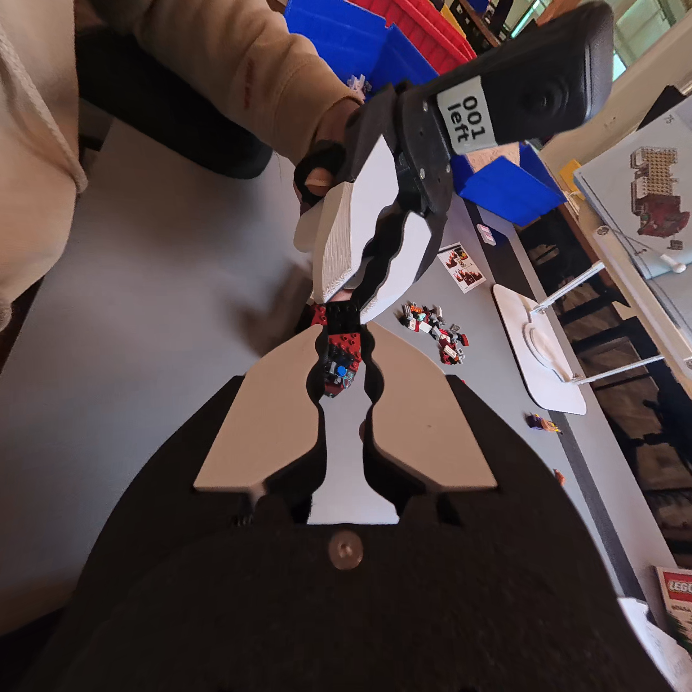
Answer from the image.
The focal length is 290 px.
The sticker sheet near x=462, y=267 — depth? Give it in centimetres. Approx. 48.7 cm.
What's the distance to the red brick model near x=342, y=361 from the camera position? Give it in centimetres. Approx. 23.0 cm.
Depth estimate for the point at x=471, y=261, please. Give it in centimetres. Approx. 51.5 cm.
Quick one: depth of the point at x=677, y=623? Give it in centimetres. Approx. 34.8 cm.
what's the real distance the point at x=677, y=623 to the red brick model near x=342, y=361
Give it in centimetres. Approx. 52.6 cm.
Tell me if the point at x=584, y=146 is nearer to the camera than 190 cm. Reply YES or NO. NO.
